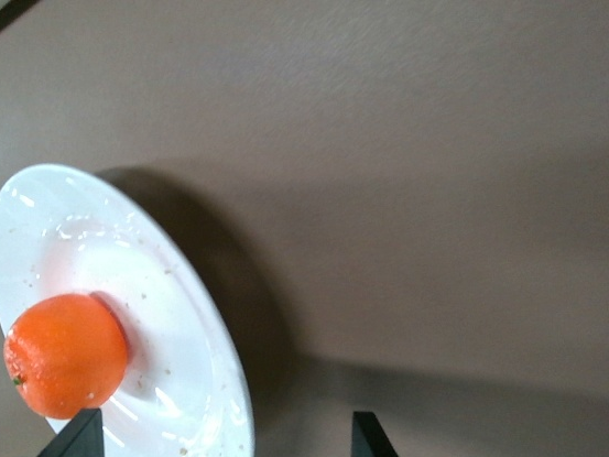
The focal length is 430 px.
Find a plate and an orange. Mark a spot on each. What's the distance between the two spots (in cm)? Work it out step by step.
Plate: pixel (64, 231), depth ~ 26.1 cm
Orange: pixel (64, 346), depth ~ 24.8 cm
Difference across the image ~ 6.8 cm
Depth difference = 26.1 - 24.8 = 1.3 cm
Distance = sqrt(difference across the image**2 + depth difference**2) = sqrt(6.8**2 + 1.3**2) = 6.9 cm
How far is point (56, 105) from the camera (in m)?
0.25
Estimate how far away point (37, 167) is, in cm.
22.1
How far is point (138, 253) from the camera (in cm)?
23.6
